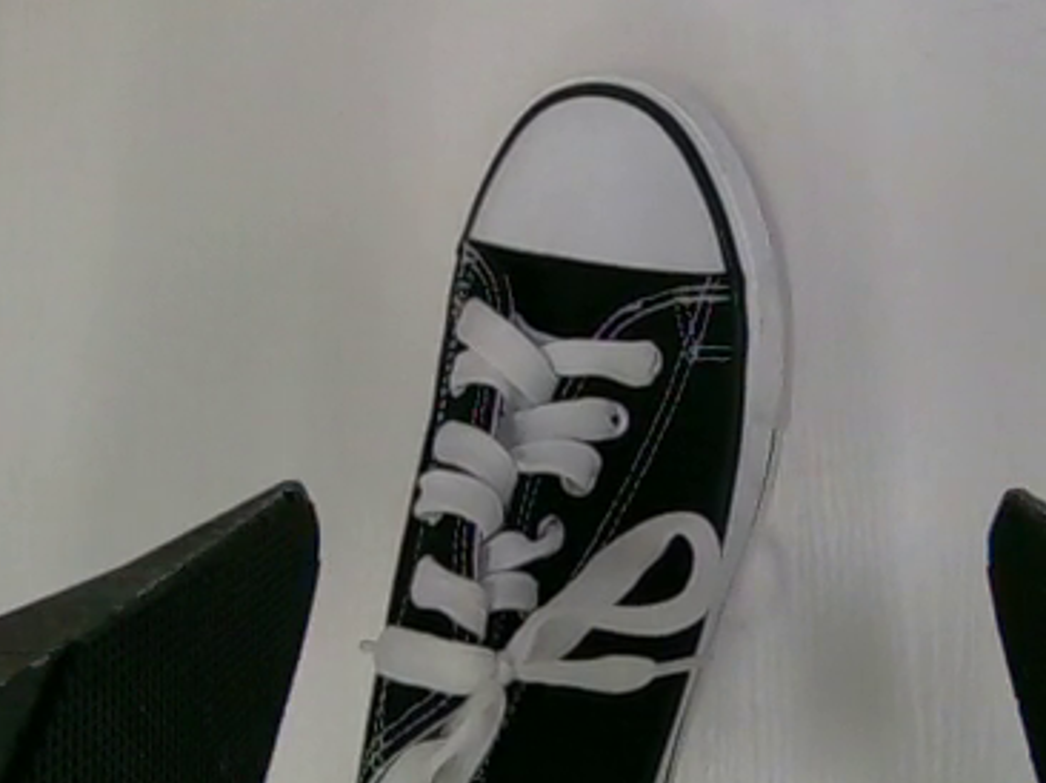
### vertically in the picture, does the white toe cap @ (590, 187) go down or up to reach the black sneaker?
down

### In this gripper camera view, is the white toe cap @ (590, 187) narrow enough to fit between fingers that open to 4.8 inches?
Yes

